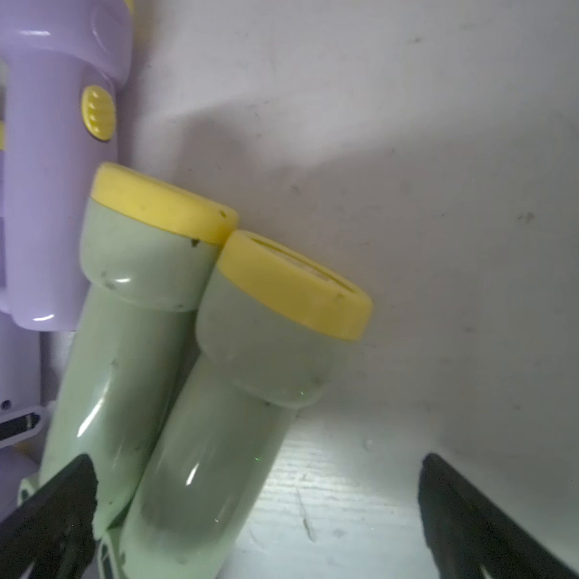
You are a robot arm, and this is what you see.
1. whats the distance to the pale green flashlight at (264, 341) from the gripper fingers
Close to 0.042 m.
